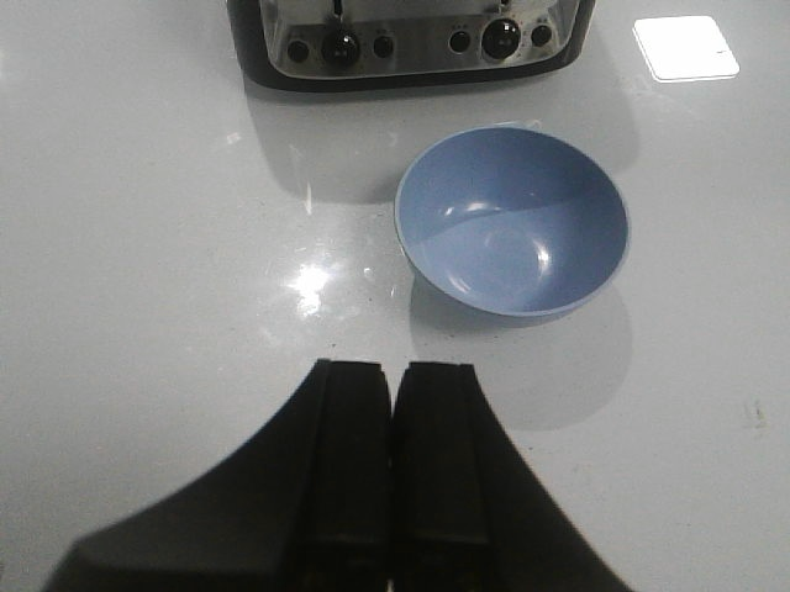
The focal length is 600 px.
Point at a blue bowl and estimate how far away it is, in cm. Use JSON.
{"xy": [511, 221], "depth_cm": 40.5}
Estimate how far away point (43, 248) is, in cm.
39.8
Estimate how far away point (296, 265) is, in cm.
39.5
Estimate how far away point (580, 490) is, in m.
0.325
